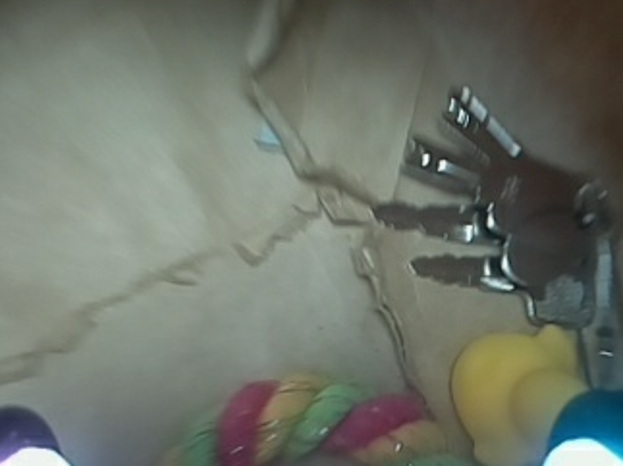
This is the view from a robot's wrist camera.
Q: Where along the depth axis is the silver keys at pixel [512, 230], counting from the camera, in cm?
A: about 17.0cm
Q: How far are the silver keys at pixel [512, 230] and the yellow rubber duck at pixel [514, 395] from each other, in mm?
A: about 45mm
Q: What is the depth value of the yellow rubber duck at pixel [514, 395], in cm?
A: about 14.8cm
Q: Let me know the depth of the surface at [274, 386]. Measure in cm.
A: about 15.0cm
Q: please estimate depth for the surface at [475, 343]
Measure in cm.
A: about 16.0cm
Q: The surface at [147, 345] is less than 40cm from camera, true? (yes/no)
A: yes
